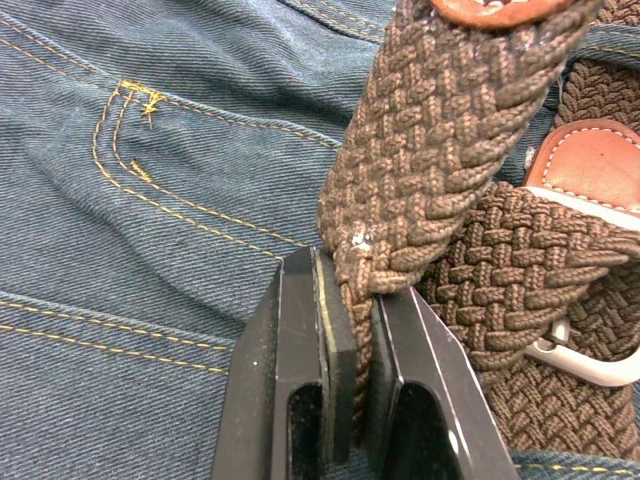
Operator: Measure the straight-line distance from the surface at x=86, y=358 to the surface at x=521, y=212.
Robot: It comes to 0.109 m.
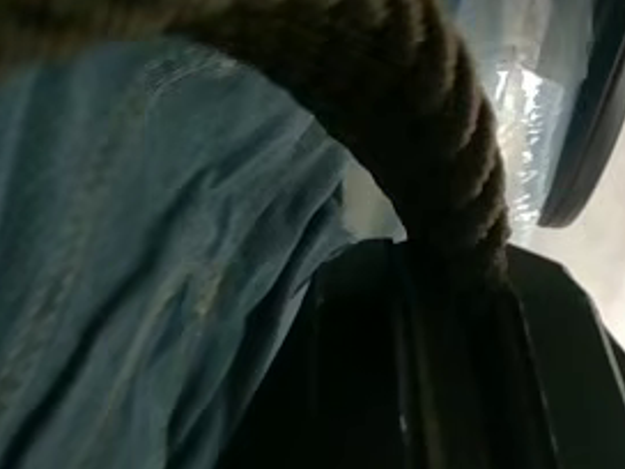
Operator: Measure the straight-line distance from the surface at x=8, y=224 to the surface at x=3, y=426.
Robot: It comes to 0.044 m.
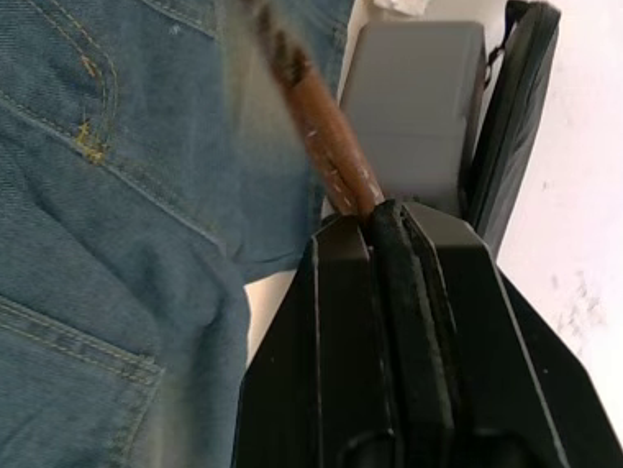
Operator: Measure the straight-line distance from the surface at x=354, y=5 to the surface at x=177, y=255.
Robot: It comes to 0.381 m.
